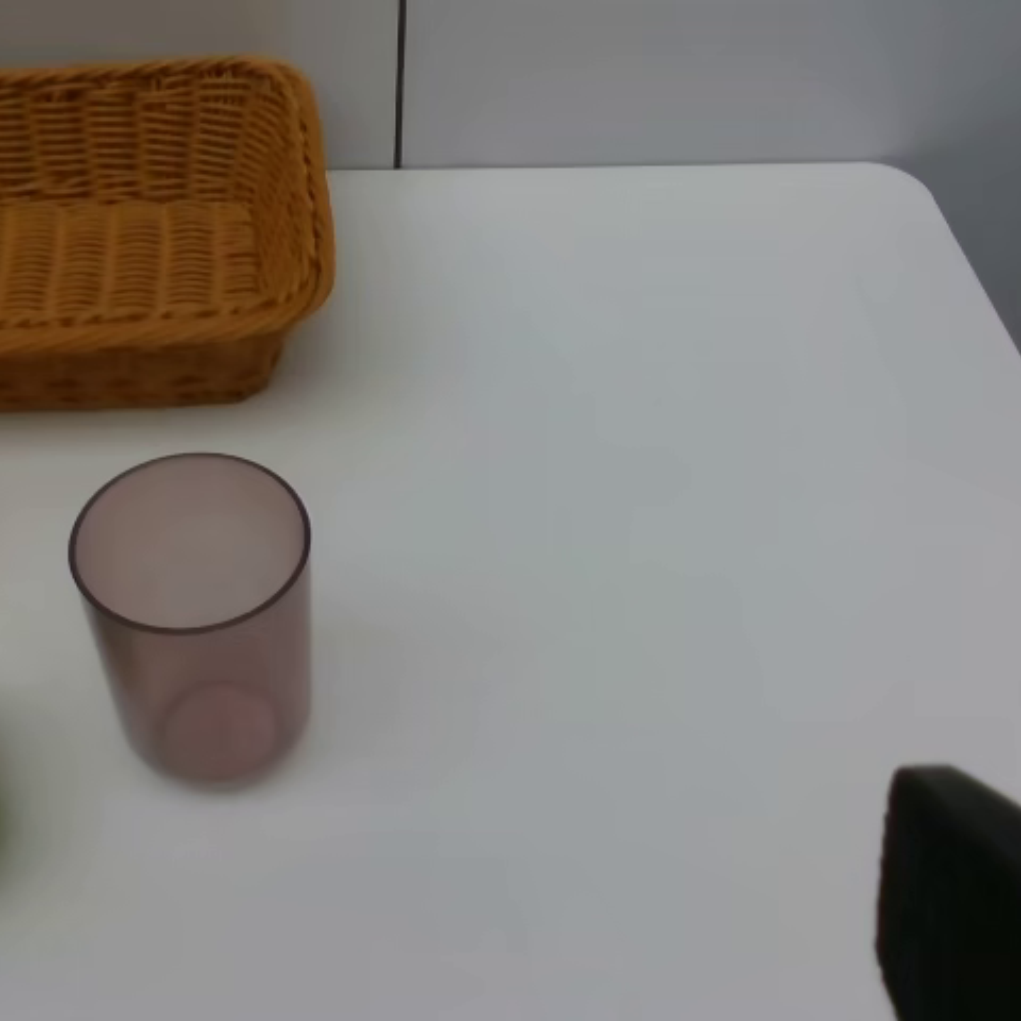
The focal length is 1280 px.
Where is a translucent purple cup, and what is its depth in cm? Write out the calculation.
Location: (188, 551)
Opposite edges: (190, 454), (190, 779)
Size in the image = 779 - 454 = 325 px
Actual size ≈ 10.6 cm
Distance from the camera = focal length * actual size / size in the image = 1280 * 10.6 / 325 = 41.7 cm
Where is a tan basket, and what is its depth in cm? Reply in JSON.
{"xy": [79, 235], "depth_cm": 64.7}
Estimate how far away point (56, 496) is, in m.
0.52
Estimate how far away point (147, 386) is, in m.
0.53
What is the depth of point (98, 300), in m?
0.61
